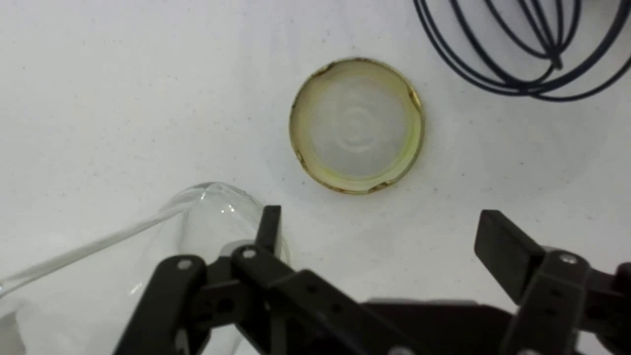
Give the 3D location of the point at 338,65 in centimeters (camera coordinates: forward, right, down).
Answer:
(17.8, 1.1, -5.6)

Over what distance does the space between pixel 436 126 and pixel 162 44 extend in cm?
15.6

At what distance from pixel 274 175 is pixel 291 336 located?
118 mm

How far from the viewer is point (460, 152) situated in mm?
174

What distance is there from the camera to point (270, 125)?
199 mm

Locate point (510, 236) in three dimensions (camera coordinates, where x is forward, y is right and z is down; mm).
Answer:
(135, 72, 21)

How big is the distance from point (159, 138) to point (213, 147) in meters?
0.04

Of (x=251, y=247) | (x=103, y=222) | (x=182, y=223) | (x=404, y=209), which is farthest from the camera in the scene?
(x=103, y=222)

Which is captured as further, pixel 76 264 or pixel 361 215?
pixel 76 264

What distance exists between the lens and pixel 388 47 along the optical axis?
0.17 meters

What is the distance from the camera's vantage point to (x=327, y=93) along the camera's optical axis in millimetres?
184

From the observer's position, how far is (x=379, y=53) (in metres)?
0.17

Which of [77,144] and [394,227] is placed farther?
[77,144]

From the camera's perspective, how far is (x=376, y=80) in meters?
0.17

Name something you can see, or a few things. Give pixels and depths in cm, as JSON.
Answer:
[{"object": "lid", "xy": [357, 128], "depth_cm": 18.5}]

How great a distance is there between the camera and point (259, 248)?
119 mm

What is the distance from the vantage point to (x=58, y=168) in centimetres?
25.4

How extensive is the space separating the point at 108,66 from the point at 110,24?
0.02 metres
